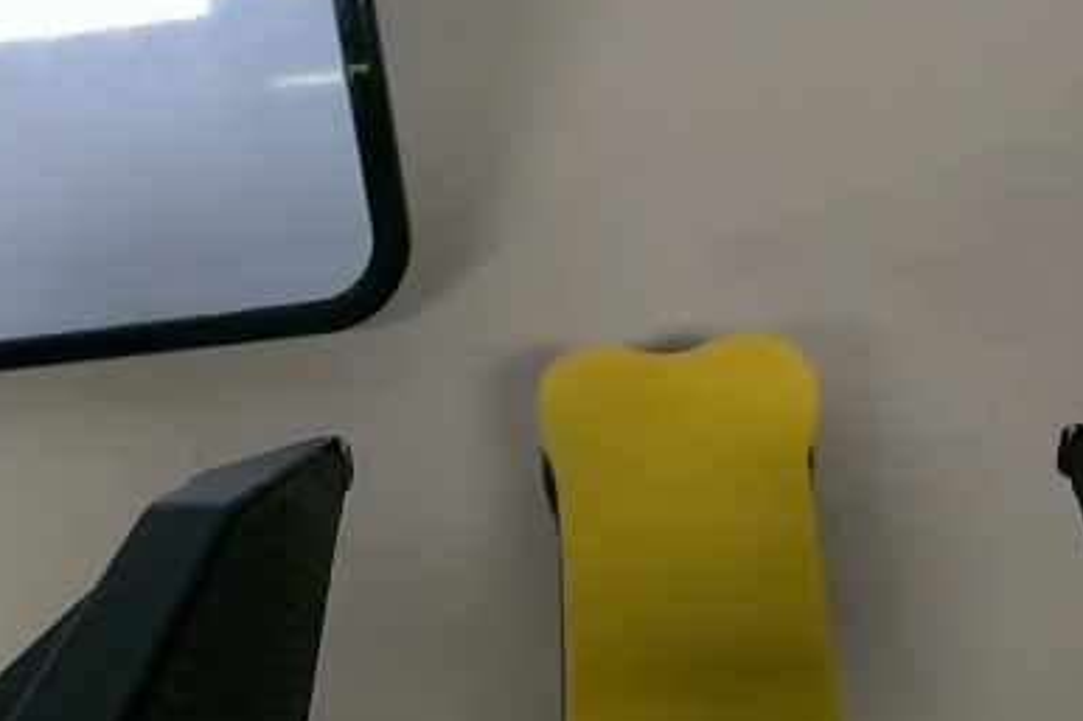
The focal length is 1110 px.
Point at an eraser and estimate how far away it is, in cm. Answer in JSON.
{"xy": [702, 643], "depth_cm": 13.4}
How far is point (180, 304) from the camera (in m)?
0.162
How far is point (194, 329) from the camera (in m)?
0.163
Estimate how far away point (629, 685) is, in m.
0.132
